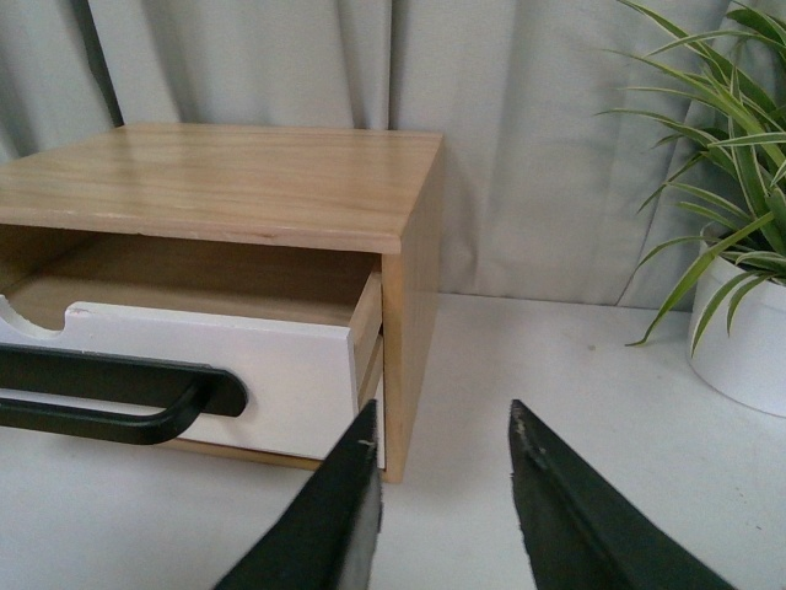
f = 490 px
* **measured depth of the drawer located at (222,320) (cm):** 22.0
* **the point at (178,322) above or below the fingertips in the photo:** above
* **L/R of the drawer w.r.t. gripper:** left
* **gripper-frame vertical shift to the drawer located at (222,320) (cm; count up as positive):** -4.8
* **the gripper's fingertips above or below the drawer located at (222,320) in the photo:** below
